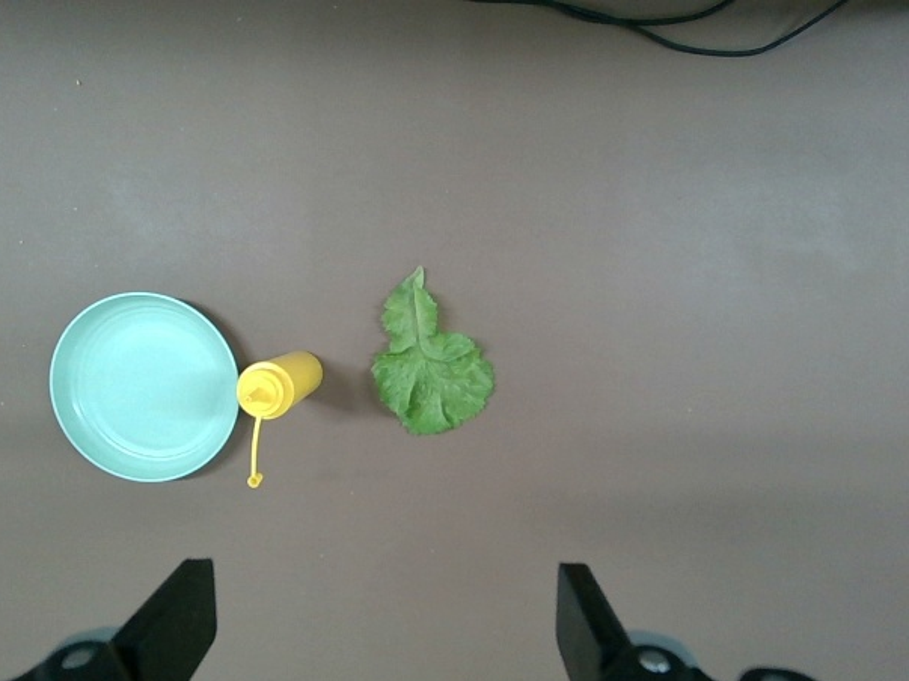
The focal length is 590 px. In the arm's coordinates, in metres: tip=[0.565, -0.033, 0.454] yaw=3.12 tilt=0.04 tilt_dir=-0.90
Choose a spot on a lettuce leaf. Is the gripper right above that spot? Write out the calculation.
Lettuce leaf: pixel (434, 377)
Going straight down, the gripper lands at: (427, 385)
Gap right in the picture ≈ 0.009 m
Gap up in the picture ≈ 0.008 m
Picture right, in the arm's axes = (cos(yaw), sin(yaw)) = (cos(3.12), sin(3.12)) = (-1.000, 0.022)
Picture up, in the arm's axes = (-sin(yaw), cos(yaw)) = (-0.022, -1.000)
Move = gap right · picture right + gap up · picture up = 0.009 · (-1.000, 0.022) + 0.008 · (-0.022, -1.000) = (-0.009, -0.008) m
Target = tip + move = (0.565, -0.033) + (-0.009, -0.008) = (0.556, -0.041) m
Length of the move = √((-0.009)² + (-0.008)²) = 0.012 m
Lined up (within 0.02 m)? 0.012 < 0.02, so yes
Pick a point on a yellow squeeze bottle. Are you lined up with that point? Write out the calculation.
Yellow squeeze bottle: pixel (270, 384)
Going straight down, the gripper lands at: (427, 385)
Gap right in the picture ≈ -0.121 m
Gap up in the picture ≈ 0.018 m
Picture right, in the arm's axes = (cos(yaw), sin(yaw)) = (cos(3.12), sin(3.12)) = (-1.000, 0.022)
Picture up, in the arm's axes = (-sin(yaw), cos(yaw)) = (-0.022, -1.000)
Move = gap right · picture right + gap up · picture up = -0.121 · (-1.000, 0.022) + 0.018 · (-0.022, -1.000) = (0.121, -0.021) m
Target = tip + move = (0.565, -0.033) + (0.121, -0.021) = (0.686, -0.054) m
Length of the move = √(0.121² + (-0.021)²) = 0.123 m
Lined up (within 0.02 m)? 0.123 ≥ 0.02, so no
